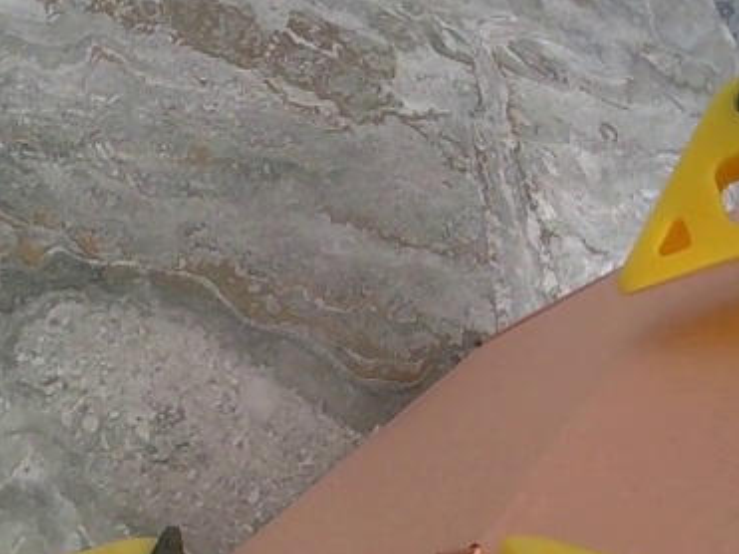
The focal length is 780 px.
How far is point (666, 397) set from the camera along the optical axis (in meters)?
0.12

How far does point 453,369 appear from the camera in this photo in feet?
0.85

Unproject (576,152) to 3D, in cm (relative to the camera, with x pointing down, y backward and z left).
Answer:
(-5.8, -36.9, -9.6)

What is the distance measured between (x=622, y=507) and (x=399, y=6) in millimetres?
267

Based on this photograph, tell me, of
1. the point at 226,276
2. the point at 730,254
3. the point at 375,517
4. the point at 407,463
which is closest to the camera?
the point at 730,254

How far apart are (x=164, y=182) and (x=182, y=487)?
0.09 meters

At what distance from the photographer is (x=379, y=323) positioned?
0.25 m

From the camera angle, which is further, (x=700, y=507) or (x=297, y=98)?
(x=297, y=98)

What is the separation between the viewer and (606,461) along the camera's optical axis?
113 mm

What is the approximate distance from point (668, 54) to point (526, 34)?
14.5 cm

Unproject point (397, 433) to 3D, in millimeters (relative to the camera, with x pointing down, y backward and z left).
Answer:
(42, -211, -7)

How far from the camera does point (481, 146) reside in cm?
32.2

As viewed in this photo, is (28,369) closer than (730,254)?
No

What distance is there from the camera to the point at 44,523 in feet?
0.54

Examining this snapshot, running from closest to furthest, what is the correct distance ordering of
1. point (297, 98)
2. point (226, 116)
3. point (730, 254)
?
point (730, 254), point (226, 116), point (297, 98)

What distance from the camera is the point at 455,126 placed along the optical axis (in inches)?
12.49

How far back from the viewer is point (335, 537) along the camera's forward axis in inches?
5.80

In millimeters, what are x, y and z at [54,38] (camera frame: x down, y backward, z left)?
(-68, -217, 89)

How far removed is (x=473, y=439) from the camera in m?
0.16

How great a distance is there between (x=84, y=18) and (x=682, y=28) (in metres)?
0.41

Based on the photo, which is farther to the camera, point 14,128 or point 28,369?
point 14,128

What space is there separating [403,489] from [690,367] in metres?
0.06

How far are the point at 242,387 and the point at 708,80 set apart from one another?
1.358ft
